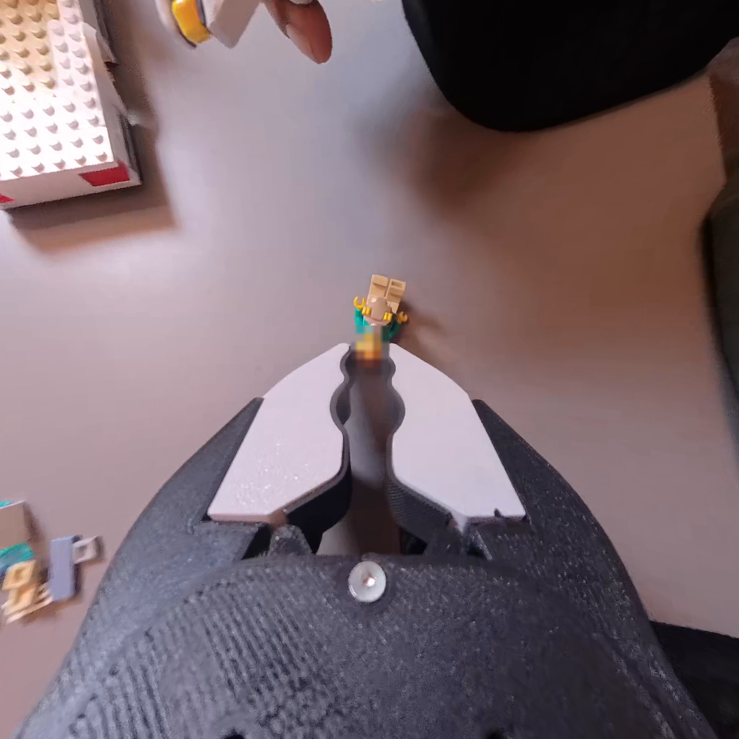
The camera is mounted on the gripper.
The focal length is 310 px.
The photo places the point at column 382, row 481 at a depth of 0.144 m.
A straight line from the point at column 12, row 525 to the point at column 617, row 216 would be 0.317 m long.
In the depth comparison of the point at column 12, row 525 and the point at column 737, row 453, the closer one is the point at column 12, row 525.
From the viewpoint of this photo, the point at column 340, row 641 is 0.044 m away.
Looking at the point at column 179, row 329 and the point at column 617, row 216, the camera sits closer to the point at column 179, row 329.
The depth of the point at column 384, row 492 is 0.144 m.
